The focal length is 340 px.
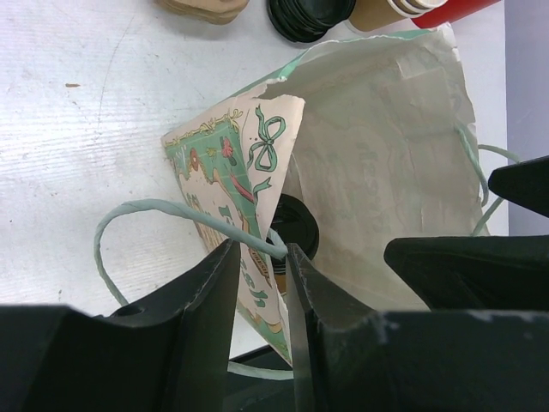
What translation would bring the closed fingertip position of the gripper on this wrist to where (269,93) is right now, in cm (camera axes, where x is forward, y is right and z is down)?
(1.5, 0.4, -7.4)

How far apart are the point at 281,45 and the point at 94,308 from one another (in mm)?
378

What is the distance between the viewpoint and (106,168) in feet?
1.15

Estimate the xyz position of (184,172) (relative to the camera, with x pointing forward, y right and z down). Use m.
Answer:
(0.310, -0.081, -0.034)

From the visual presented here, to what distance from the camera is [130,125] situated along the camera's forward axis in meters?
0.36

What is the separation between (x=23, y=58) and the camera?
1.025 feet

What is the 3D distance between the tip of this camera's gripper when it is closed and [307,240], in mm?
182

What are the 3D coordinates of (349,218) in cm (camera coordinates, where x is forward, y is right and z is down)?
(33.4, 7.6, 0.9)

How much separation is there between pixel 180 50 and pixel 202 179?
19.6cm

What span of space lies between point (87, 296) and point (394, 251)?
0.34 metres

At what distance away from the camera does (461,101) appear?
19.8 cm

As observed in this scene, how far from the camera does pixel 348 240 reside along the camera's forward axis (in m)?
0.34

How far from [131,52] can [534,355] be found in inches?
15.93

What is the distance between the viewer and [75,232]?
34.5 cm

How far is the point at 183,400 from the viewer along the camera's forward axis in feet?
0.23

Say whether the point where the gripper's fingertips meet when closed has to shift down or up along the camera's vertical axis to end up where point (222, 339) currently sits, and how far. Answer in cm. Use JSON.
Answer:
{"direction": "down", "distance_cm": 2.4}

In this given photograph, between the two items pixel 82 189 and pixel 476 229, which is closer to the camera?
pixel 476 229

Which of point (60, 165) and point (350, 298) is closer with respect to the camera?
point (350, 298)

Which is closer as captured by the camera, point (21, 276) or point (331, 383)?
point (331, 383)

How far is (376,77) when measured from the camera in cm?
23.2

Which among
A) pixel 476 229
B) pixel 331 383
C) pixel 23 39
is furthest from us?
pixel 23 39

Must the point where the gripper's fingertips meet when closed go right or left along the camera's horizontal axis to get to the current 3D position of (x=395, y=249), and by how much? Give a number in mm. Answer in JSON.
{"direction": "right", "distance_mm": 57}

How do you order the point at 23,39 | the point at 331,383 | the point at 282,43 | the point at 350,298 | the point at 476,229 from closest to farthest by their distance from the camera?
the point at 331,383, the point at 350,298, the point at 476,229, the point at 23,39, the point at 282,43

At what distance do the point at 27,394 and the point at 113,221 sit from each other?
1.188 ft

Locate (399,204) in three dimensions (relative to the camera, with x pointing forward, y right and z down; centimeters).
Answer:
(27.2, 10.2, -0.4)

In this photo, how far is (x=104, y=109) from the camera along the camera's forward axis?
34.5 cm

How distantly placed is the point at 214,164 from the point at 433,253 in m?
0.15
